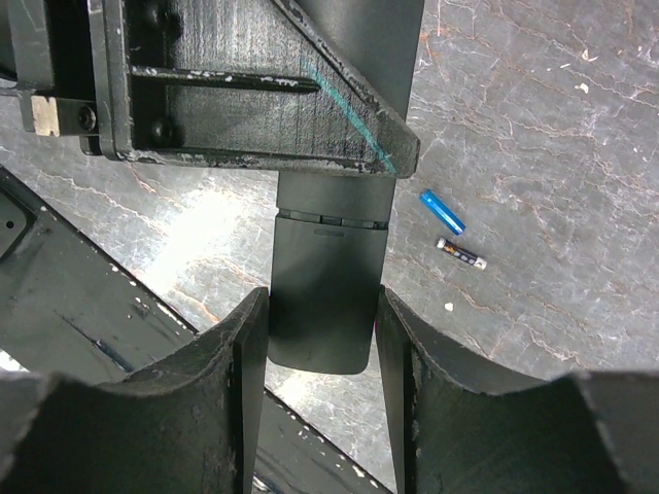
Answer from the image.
Could you estimate how far the blue battery @ (443, 212) is from the camera, in cm? Answer in a sentence.
The blue battery @ (443, 212) has a depth from the camera of 31.3 centimeters.
Could you estimate how far the point at (235, 346) is from the camera, in cm? Answer in a sentence.
The point at (235, 346) has a depth from the camera of 9.3 centimeters.
Could you estimate how far the dark battery @ (460, 253) is from the camera, in cm? Answer in a sentence.
The dark battery @ (460, 253) has a depth from the camera of 31.5 centimeters.
